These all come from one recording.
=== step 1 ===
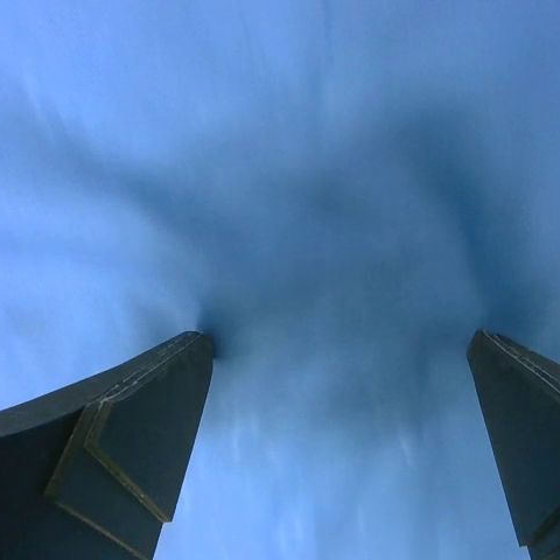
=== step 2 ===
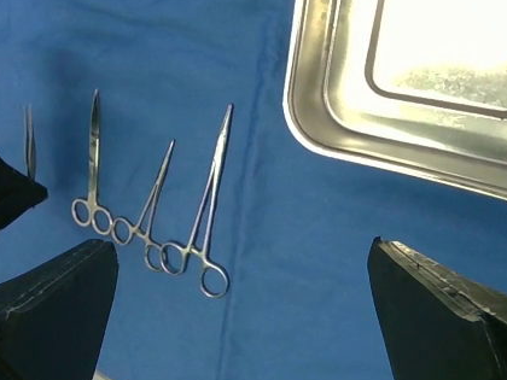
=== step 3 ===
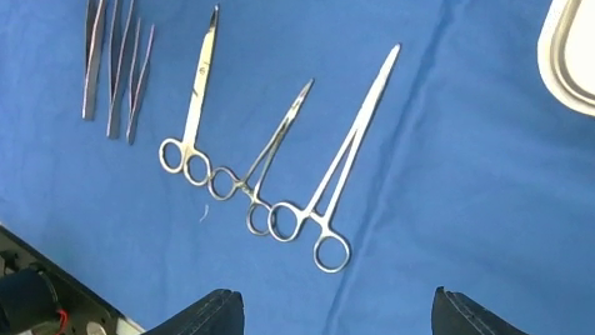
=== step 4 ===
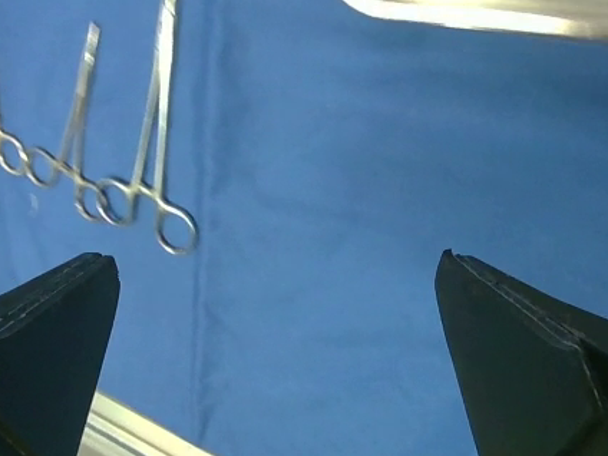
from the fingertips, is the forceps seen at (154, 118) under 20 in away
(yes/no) Yes
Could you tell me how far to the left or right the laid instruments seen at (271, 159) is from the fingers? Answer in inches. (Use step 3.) Left 1.8 in
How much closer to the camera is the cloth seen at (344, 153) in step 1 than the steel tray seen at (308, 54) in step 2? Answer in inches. 5.5 in
